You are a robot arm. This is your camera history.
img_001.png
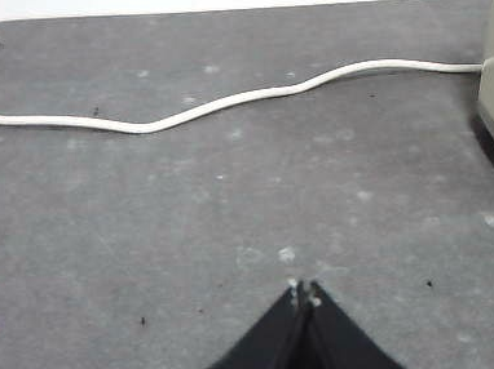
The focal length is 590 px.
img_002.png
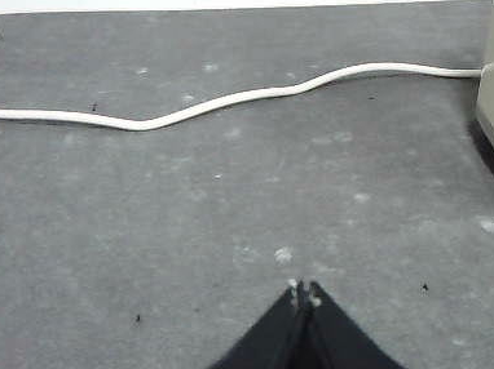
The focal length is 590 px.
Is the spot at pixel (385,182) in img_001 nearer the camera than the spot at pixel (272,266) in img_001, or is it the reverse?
spot at pixel (272,266) in img_001

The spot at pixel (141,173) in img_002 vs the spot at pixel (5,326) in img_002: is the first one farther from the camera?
yes

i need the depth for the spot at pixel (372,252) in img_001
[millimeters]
319

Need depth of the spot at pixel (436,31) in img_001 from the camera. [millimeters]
621

